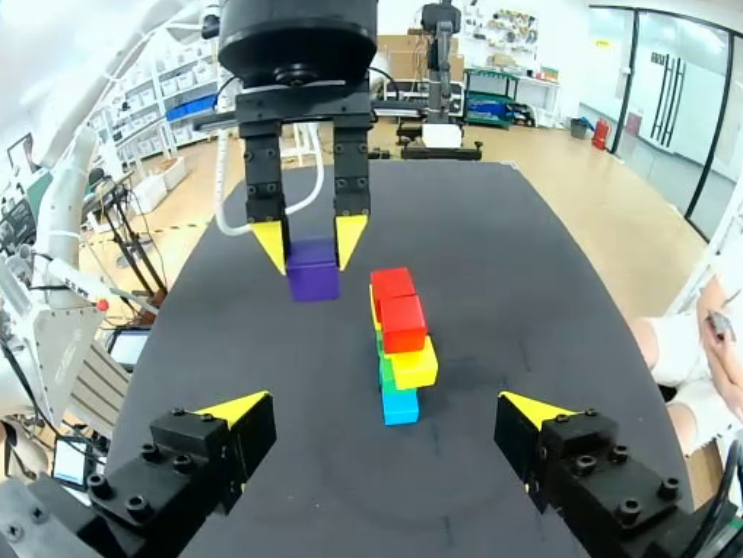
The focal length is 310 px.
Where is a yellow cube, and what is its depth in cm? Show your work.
Position in the image: (413, 368)
Opposite edges: (393, 371), (435, 359)
Size in pixels = √((435 - 393)² + (371 - 359)²) = 44 px
True size ≈ 3.2 cm
Distance from the camera = focal length · true size / size in pixels = 310 · 3.2 / 44 = 22.5 cm
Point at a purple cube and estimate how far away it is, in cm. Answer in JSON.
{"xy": [310, 263], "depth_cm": 17.9}
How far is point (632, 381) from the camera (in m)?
0.28
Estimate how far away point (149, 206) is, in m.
2.10
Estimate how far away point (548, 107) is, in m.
3.64
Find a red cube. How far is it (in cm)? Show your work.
Position in the image: (405, 322)
Opposite edges: (405, 297), (405, 351)
Size in pixels = 351 - 297 = 54 px
True size ≈ 3.9 cm
Distance from the camera = focal length · true size / size in pixels = 310 · 3.9 / 54 = 22.4 cm
